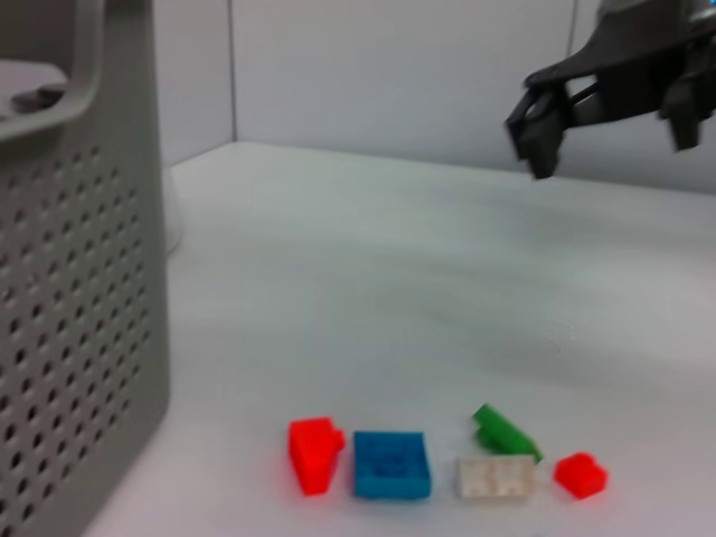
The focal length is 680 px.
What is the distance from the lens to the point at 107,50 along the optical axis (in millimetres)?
220

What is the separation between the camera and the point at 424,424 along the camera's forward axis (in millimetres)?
333

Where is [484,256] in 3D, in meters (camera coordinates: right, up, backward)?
(0.106, 0.013, -0.540)

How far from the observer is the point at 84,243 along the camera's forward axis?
0.750 ft

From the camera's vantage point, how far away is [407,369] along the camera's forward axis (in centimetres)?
37.8

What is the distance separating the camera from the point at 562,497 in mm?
290

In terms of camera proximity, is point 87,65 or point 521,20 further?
point 521,20

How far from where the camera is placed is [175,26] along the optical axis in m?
0.711

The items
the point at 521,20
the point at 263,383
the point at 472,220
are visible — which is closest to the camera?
the point at 263,383

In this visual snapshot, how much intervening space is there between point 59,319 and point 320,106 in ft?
2.152

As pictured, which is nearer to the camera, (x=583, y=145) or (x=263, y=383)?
(x=263, y=383)

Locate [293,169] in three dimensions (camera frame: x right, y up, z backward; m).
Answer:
(-0.064, 0.116, -0.758)

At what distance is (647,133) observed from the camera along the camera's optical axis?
2.505 feet

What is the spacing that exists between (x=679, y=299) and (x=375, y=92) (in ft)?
1.488

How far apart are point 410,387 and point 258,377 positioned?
0.081 meters

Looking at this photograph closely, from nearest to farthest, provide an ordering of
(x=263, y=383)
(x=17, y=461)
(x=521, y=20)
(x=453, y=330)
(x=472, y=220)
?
(x=17, y=461)
(x=263, y=383)
(x=453, y=330)
(x=472, y=220)
(x=521, y=20)

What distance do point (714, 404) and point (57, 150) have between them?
335 mm

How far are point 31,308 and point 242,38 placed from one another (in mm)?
684

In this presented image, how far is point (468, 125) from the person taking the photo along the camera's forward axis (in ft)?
2.646

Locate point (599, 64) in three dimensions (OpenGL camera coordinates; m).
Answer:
(0.100, 0.085, -0.278)

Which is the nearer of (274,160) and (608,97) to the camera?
(608,97)

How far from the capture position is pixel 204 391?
1.152ft

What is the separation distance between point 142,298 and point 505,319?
0.249 meters
